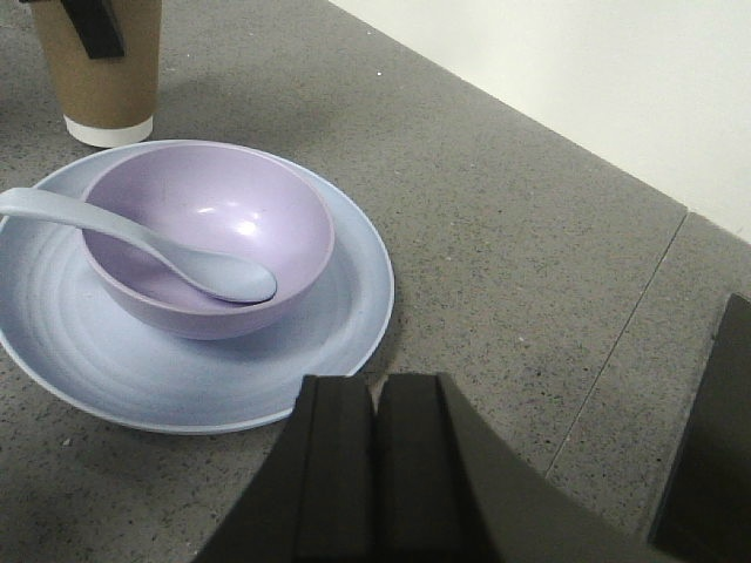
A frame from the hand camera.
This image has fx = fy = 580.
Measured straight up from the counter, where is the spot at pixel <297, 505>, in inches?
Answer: 8.2 inches.
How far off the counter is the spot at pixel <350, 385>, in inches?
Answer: 7.6 inches.
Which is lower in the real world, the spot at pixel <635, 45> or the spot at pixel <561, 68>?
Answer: The spot at pixel <561, 68>.
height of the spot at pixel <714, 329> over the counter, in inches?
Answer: 0.0 inches.
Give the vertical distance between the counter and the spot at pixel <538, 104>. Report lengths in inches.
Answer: 0.7 inches.
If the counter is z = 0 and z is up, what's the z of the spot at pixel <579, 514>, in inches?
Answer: 8.7 inches.
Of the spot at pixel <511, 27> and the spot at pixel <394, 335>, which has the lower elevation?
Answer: The spot at pixel <394, 335>.
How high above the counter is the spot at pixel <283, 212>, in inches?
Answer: 1.5 inches.
